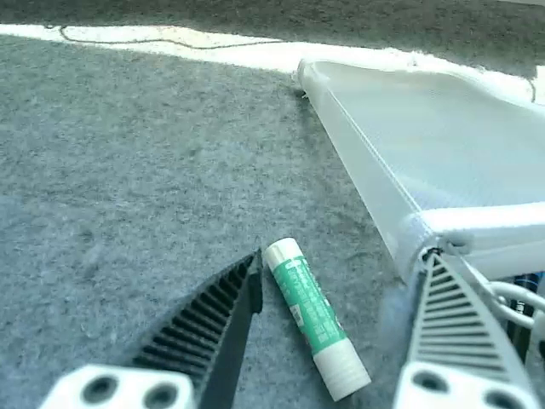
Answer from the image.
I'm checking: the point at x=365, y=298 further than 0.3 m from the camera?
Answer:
No
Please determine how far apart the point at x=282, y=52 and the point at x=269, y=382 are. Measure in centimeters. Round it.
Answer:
About 27 cm.
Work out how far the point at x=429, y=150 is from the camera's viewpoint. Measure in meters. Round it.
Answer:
About 0.27 m from the camera.
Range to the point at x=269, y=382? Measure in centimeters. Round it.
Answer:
I'd estimate 19 cm.
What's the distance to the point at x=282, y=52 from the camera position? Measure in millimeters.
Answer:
It's 336 mm away.
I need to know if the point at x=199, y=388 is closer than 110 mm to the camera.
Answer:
Yes
